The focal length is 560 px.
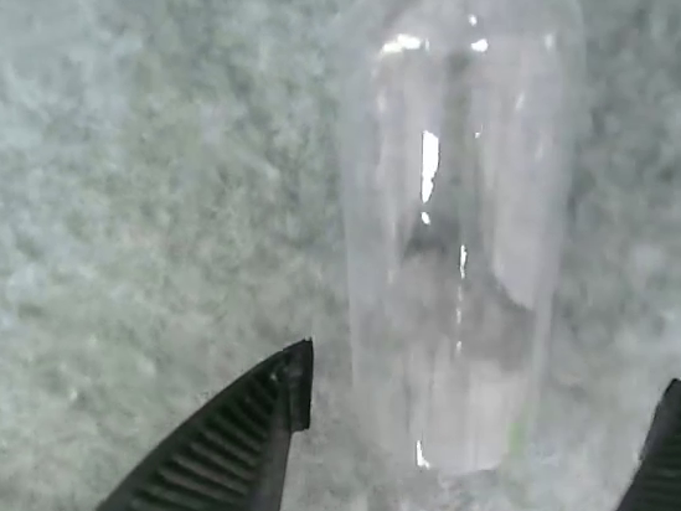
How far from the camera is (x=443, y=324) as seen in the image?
14.8 centimetres

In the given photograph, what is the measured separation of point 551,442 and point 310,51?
0.13m

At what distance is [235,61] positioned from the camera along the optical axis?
0.12 m

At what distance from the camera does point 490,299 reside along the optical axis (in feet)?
0.47

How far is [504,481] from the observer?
0.17 metres

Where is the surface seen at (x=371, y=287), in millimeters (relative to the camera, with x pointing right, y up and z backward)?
(8, -8, -145)

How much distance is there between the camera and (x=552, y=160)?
0.421 feet

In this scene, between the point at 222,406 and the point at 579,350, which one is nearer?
the point at 222,406

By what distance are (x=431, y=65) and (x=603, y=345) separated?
8.7cm

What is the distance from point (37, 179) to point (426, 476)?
0.443 ft

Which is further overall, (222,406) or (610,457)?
(610,457)

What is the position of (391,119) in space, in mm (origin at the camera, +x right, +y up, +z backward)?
(12, 31, -127)

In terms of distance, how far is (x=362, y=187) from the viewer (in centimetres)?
13.4

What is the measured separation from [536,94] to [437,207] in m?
0.03

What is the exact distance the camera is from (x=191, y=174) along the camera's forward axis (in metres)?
0.14

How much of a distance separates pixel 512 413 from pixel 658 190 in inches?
2.85

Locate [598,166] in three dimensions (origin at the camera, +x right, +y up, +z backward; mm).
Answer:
(60, 21, -128)

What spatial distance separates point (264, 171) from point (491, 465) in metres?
0.11

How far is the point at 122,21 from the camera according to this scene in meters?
0.12

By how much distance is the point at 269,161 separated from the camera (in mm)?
133

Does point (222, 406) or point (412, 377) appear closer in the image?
point (222, 406)
